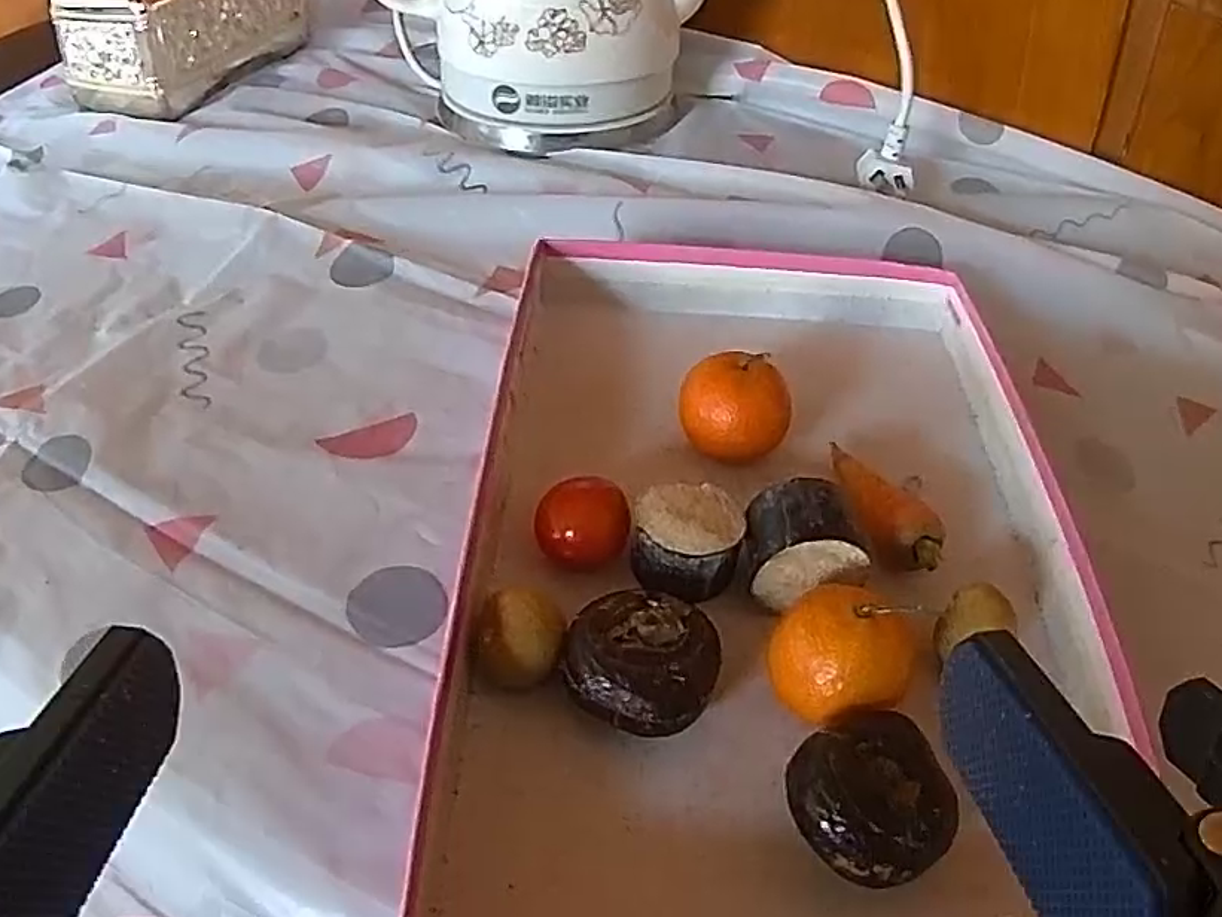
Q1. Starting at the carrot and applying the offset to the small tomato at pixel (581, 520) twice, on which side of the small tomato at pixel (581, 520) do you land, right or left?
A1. left

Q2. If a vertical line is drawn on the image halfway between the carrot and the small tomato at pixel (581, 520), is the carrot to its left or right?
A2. right

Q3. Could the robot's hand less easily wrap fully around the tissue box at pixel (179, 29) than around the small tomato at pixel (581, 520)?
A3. yes

